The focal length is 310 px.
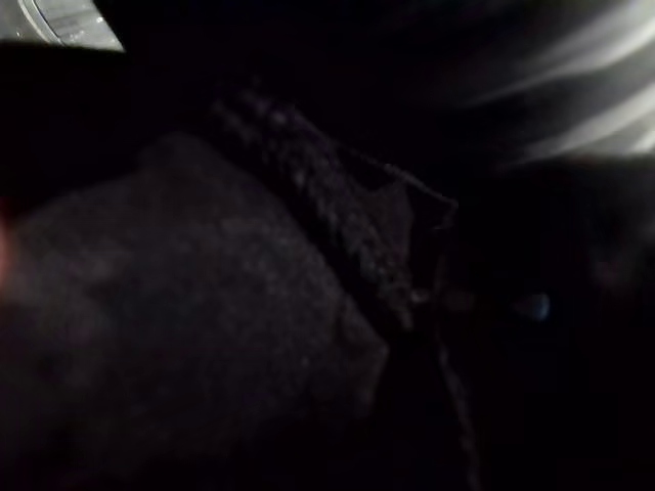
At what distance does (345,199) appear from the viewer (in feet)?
0.20

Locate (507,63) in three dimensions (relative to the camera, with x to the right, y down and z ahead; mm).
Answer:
(33, -37, 60)

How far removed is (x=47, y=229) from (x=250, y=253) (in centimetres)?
2.8

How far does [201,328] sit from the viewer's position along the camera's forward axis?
0.04 metres

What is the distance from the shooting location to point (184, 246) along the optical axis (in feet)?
0.16

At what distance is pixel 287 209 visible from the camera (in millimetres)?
60

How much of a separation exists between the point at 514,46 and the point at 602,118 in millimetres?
36

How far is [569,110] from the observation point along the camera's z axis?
70 millimetres

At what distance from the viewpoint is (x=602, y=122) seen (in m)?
0.07

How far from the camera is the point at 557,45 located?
6.3cm

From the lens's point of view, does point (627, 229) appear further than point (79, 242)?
Yes

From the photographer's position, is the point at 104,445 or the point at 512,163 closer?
the point at 104,445

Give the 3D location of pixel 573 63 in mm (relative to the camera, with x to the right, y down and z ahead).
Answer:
(51, -41, 66)

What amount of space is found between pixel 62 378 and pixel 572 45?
4.02 inches

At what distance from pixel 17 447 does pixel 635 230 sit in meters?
0.12

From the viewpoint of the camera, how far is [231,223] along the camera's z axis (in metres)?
0.05

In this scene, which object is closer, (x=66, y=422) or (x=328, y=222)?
(x=66, y=422)

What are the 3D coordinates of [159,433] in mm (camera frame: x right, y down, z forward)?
(-21, 22, 38)

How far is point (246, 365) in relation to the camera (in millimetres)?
45
